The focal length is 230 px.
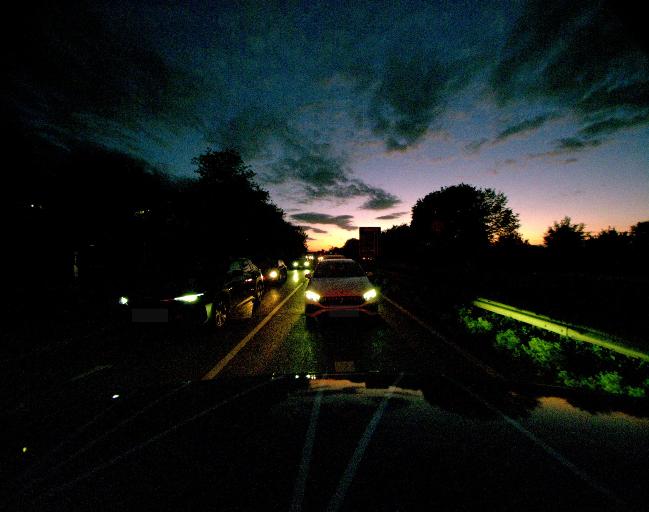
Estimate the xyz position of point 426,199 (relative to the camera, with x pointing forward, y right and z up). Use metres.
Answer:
(37.24, 16.48, 9.60)

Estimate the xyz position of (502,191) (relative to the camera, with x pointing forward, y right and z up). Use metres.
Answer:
(28.77, 22.27, 8.44)

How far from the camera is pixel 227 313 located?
537 centimetres

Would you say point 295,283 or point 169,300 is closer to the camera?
point 169,300

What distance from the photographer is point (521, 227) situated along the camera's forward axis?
27303 mm

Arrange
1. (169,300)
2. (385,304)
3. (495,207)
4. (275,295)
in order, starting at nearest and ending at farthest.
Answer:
(169,300)
(385,304)
(275,295)
(495,207)

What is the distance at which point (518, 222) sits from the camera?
2876 centimetres

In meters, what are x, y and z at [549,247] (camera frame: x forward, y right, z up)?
(29.91, 29.35, 1.40)

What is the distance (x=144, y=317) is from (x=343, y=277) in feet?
16.5

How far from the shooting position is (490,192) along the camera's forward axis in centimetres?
2952

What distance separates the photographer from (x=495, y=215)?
99.8ft

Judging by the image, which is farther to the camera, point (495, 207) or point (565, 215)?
point (565, 215)

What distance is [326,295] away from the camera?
17.0 feet

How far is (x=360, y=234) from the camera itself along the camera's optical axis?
26.2 metres

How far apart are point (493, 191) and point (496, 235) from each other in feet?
18.3

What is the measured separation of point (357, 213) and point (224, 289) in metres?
22.2

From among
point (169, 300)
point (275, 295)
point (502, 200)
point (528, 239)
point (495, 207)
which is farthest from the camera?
point (528, 239)

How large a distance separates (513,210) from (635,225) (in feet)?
204

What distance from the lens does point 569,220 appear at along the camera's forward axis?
2784cm

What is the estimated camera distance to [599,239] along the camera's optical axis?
48263mm

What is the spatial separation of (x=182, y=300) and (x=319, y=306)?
2691mm

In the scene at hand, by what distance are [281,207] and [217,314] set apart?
59666 mm
